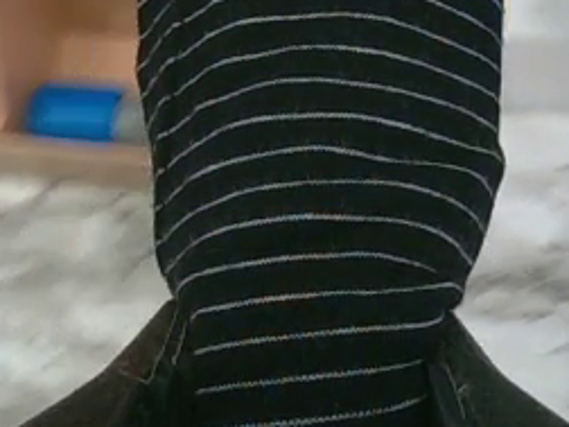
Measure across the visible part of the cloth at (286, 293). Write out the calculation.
Real span ≈ 4.1 cm
Edge pixels: (172, 293), (461, 293)
Apparent span = 461 − 172 = 289 px
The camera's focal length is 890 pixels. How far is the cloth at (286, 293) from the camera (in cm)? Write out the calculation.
Distance = focal length × real span ÷ apparent span = 890 × 4.1 ÷ 289 = 12.6 cm
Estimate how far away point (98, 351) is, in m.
0.317
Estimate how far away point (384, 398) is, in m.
0.116
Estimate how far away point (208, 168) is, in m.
0.122
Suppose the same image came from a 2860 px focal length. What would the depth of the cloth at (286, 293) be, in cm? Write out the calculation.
Distance = focal length × real span ÷ apparent span = 2860 × 4.1 ÷ 289 = 40.6 cm
